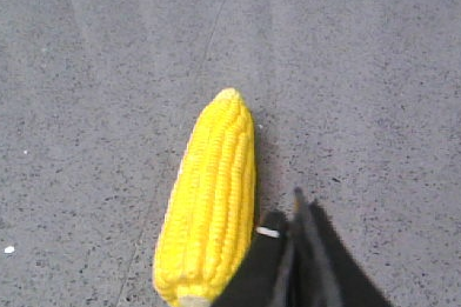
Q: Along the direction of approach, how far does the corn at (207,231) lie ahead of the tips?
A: 169 millimetres
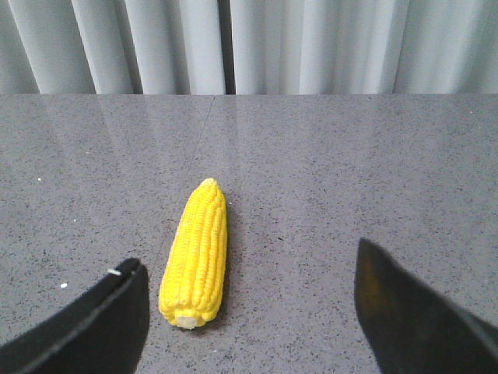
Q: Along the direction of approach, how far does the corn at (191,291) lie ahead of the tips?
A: 151 millimetres
